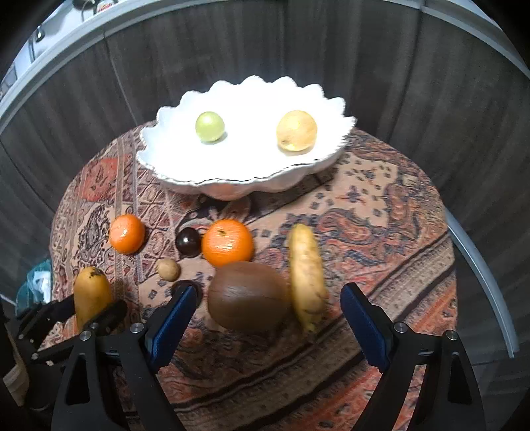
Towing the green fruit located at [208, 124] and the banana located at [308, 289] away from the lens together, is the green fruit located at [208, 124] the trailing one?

no

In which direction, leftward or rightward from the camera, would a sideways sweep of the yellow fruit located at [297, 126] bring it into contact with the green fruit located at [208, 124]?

leftward

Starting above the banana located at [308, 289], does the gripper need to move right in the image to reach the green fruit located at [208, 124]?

no

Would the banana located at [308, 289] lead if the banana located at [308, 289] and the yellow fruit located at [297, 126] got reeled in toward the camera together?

yes

